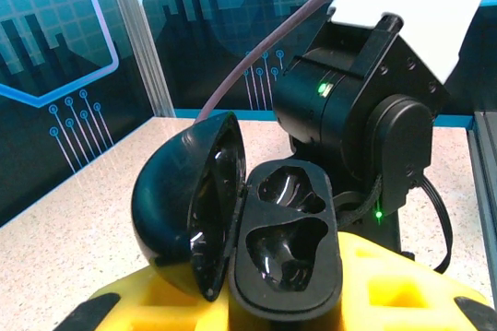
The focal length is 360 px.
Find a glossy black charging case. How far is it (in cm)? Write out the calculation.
Position in the image: (203, 221)
Opposite edges: (146, 164), (341, 285)
Size in pixels = sqrt((341 - 146)**2 + (285 - 164)**2) = 229 px
Actual size ~ 4.1 cm
Distance = focal length * actual size / size in pixels = 360 * 4.1 / 229 = 6.4 cm
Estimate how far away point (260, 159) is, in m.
0.65
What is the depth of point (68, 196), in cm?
63.0
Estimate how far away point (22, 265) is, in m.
0.49
